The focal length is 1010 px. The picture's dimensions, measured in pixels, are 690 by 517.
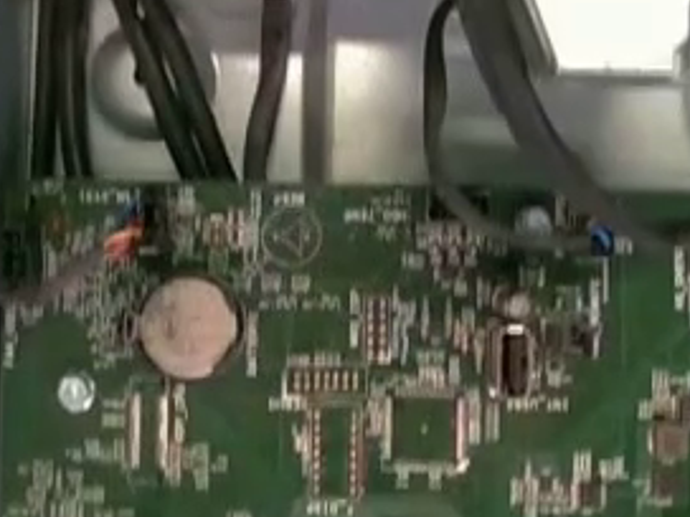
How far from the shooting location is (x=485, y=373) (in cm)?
21.0

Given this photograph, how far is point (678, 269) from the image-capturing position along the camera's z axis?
20.9 cm

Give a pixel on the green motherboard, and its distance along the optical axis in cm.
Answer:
(419, 409), 21.0 cm

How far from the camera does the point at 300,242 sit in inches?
8.27

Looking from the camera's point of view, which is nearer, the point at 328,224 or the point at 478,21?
the point at 478,21

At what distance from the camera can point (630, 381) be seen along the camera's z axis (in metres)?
0.209

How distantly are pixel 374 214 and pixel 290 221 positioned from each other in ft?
0.057

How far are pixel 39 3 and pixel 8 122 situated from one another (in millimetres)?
30

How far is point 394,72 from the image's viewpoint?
22.3 centimetres

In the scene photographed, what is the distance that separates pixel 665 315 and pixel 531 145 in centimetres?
7.6

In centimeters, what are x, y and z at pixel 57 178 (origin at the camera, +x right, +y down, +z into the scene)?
(-6.0, -1.7, 21.2)

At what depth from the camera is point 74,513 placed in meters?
0.211

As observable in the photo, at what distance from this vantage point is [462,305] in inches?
8.26

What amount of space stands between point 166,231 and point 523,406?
83 mm

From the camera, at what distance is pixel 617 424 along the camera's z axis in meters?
0.209

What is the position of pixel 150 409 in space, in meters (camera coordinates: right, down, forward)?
(-0.040, 0.031, 0.210)

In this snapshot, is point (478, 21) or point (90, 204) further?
point (90, 204)

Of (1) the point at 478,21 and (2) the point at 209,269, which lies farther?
(2) the point at 209,269
